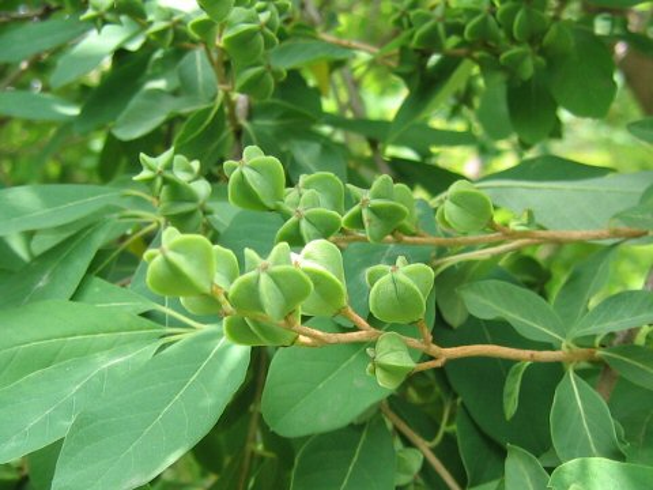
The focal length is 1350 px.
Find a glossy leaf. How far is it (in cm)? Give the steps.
Position in the image: (319, 387)
Edge pixels: (261, 410), (369, 360)
Size in pixels = √((369 − 261)² + (410 − 360)²) = 119 px
True size ≈ 2.2 cm
Distance from the camera = focal length × true size / size in pixels = 1350 × 2.2 / 119 = 25.0 cm
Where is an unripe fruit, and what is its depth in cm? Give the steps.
Position in the image: (271, 287)
Edge pixels: (230, 301), (305, 275)
Size in pixels = √((305 − 230)² + (301 − 275)²) = 79 px
True size ≈ 1.2 cm
Distance from the camera = focal length × true size / size in pixels = 1350 × 1.2 / 79 = 20.5 cm
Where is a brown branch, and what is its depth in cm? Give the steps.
Position in the image: (502, 236)
Edge pixels: (333, 241), (646, 233)
Size in pixels = √((646 − 333)² + (241 − 233)²) = 313 px
True size ≈ 6.1 cm
Distance from the camera = focal length × true size / size in pixels = 1350 × 6.1 / 313 = 26.3 cm
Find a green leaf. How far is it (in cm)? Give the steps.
Position in the image: (493, 381)
Edge pixels: (460, 325), (547, 449)
Size in pixels = √((547 − 460)² + (449 − 325)²) = 151 px
True size ≈ 3.1 cm
Distance from the camera = focal length × true size / size in pixels = 1350 × 3.1 / 151 = 27.7 cm
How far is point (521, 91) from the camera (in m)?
0.352
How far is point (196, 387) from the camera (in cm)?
24.1
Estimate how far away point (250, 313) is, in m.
0.205
